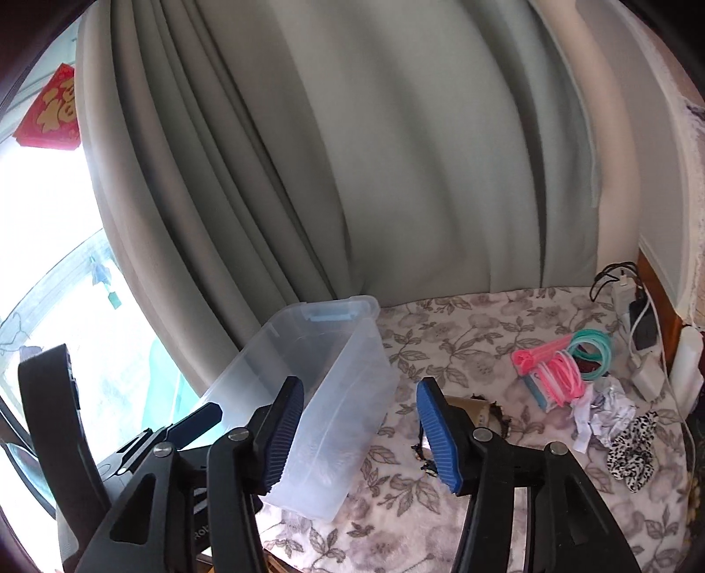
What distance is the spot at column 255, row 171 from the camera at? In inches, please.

18.0 inches

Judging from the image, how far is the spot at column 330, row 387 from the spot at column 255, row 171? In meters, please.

0.438 meters

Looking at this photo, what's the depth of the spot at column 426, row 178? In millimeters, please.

403 millimeters

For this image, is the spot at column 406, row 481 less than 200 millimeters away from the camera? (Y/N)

N

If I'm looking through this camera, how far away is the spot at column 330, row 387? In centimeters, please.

26.3 centimeters

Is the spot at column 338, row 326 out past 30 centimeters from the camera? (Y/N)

Y

